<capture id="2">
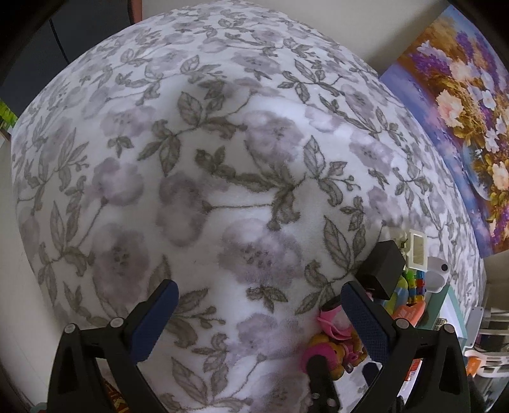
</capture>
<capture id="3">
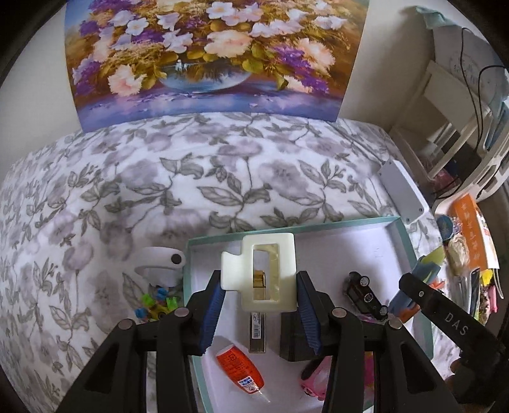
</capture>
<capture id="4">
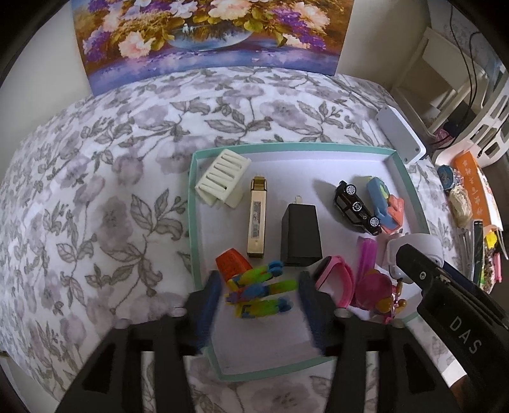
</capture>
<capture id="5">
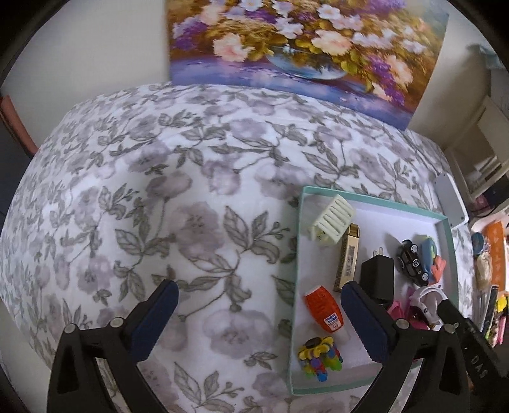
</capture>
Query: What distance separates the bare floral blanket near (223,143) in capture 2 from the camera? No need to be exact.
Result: The camera is separated from the bare floral blanket near (223,143) in capture 2 by 7 inches.
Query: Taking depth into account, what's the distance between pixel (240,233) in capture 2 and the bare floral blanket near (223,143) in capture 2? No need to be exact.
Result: In the real scene, pixel (240,233) in capture 2 and the bare floral blanket near (223,143) in capture 2 are separated by 3 inches, point to point.
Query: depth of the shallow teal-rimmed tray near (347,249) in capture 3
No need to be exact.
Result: The depth of the shallow teal-rimmed tray near (347,249) in capture 3 is 9 inches.
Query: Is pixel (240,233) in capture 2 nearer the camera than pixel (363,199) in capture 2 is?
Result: Yes
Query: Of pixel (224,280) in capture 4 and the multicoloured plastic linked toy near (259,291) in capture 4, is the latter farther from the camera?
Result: No
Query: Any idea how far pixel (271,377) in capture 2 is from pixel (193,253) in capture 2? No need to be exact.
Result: The actual distance between pixel (271,377) in capture 2 and pixel (193,253) in capture 2 is close to 6 inches.
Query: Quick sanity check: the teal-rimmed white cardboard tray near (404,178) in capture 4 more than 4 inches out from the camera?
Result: Yes
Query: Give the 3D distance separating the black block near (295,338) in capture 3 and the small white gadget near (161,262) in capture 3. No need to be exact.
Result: From the black block near (295,338) in capture 3 to the small white gadget near (161,262) in capture 3 it is 5 inches.
